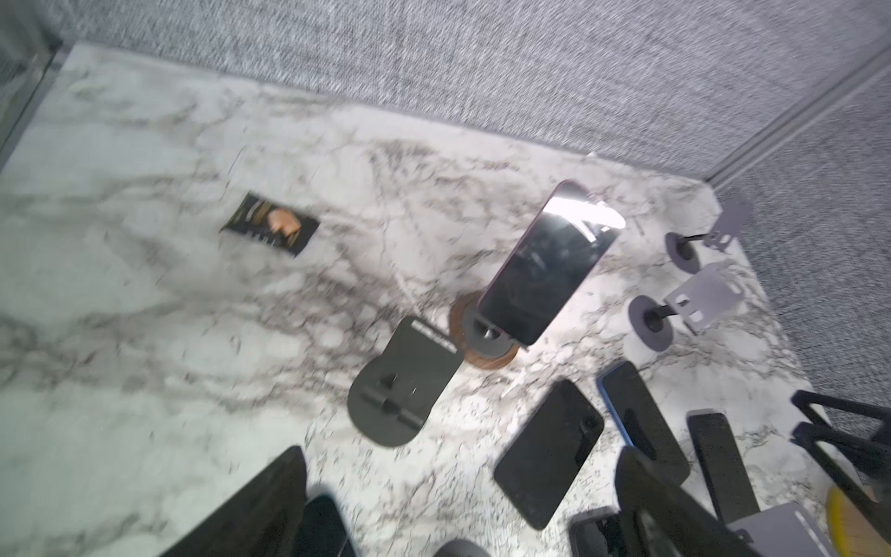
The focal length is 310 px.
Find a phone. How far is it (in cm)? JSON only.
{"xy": [626, 395], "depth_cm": 40.1}
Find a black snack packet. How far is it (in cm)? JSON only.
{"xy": [280, 227], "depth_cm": 32.6}
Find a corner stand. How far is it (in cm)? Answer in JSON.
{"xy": [490, 349], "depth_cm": 36.3}
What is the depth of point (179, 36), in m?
0.39
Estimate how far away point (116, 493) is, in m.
0.23
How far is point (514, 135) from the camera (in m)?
0.58
